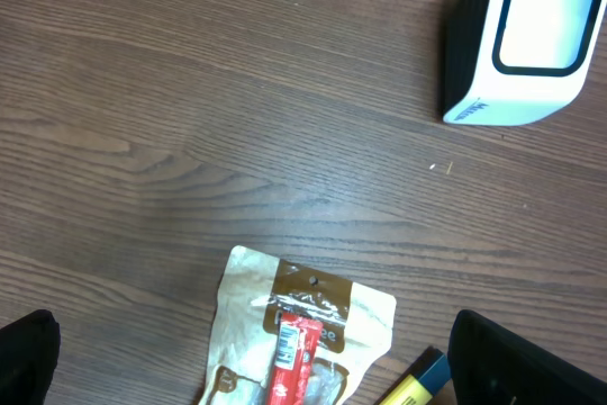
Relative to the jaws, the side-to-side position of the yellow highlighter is 15.3 centimetres right.
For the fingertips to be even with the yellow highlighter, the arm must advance 14.4 centimetres.
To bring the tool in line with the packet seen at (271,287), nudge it right.
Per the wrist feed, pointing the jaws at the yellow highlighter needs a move down.
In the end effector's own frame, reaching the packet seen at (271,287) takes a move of 1.9 centimetres right, 13.1 centimetres down and 18.1 centimetres forward.
